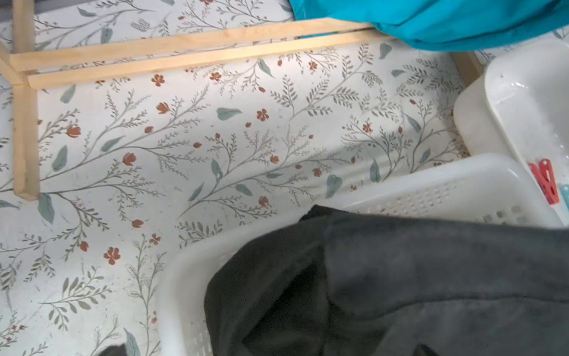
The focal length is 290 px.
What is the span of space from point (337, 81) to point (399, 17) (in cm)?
9.9

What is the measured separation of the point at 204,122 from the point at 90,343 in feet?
0.829

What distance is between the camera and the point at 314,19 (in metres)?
0.390

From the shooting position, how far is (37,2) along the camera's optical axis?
15.30 inches

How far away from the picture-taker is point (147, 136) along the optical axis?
0.343 meters

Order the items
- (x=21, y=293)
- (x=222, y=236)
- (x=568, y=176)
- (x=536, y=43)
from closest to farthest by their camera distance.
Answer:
(x=222, y=236) < (x=21, y=293) < (x=536, y=43) < (x=568, y=176)

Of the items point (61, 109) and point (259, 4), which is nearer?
point (61, 109)

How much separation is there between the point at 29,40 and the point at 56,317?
1.018 feet

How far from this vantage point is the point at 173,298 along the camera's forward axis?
20.0cm

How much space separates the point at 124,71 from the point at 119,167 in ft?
0.376

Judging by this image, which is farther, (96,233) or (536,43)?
(536,43)

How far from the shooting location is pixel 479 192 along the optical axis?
0.308 m

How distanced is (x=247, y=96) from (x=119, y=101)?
160 mm

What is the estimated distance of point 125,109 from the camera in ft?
1.149

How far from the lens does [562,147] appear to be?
427mm

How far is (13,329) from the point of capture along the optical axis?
10.01 inches

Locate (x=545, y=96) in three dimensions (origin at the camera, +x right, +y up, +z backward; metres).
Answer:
(0.354, 0.103, -0.429)

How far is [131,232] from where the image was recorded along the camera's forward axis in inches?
11.96

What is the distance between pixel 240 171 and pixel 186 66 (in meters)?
0.149

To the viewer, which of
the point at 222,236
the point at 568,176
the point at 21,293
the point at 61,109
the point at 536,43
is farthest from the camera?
the point at 568,176

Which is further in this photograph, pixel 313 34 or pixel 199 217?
pixel 313 34

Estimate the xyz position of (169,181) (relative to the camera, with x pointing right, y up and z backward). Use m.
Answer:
(-0.135, -0.004, -0.331)

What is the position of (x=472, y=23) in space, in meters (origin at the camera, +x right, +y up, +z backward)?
(0.209, 0.161, -0.351)
